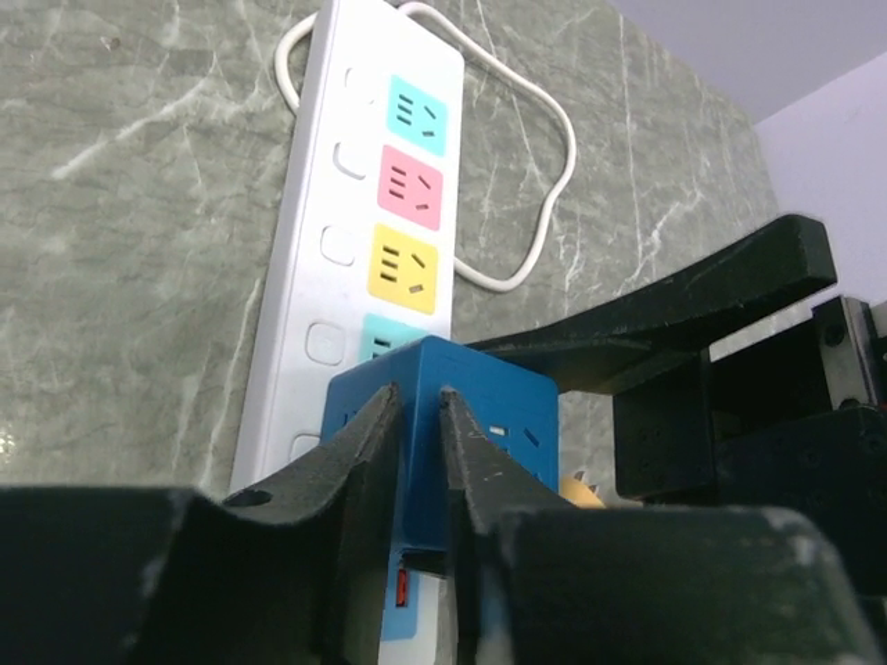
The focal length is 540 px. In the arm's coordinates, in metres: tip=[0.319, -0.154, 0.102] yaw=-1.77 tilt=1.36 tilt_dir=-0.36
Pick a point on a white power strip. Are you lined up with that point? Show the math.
White power strip: at (358, 284)
Where the gripper would land if it went straight down: (419, 400)
Gap right in the image ≈ 0.006 m, ignoring height (the point only appears left of the landing spot because of the viewpoint)
Gap up in the image ≈ 0.061 m
Image right, in the arm's axes = (cos(yaw), sin(yaw)) = (cos(-1.77), sin(-1.77)) = (-0.198, -0.980)
Image up, in the arm's axes = (-sin(yaw), cos(yaw)) = (0.980, -0.198)
Move = gap right × image right + gap up × image up = 0.006 × (-0.198, -0.980) + 0.061 × (0.980, -0.198) = (0.059, -0.018) m
Goal = tip + move = (0.319, -0.154) + (0.059, -0.018) = (0.378, -0.172) m
Length of the move = √(0.059² + (-0.018)²) = 0.062 m
Lined up (within 0.02 m)? 0.062 ≥ 0.02, so no
